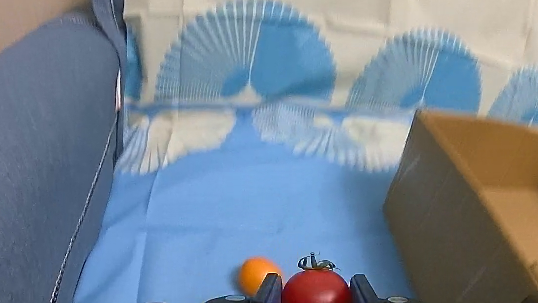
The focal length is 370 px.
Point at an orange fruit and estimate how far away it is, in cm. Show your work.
Position in the image: (253, 270)
Opposite edges: (238, 285), (272, 262)
Size in the image = √((272 − 238)² + (285 − 262)²) = 41 px
Physical size ≈ 3.7 cm
Depth = focal length × physical size / size in the image = 370 × 3.7 / 41 = 33.4 cm
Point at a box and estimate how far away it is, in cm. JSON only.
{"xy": [509, 206], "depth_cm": 43.8}
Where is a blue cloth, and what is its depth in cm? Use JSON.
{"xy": [26, 133], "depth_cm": 23.1}
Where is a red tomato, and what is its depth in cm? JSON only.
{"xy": [316, 297], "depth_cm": 13.6}
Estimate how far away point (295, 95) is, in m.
0.56
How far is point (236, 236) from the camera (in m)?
0.37
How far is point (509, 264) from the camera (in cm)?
22.5
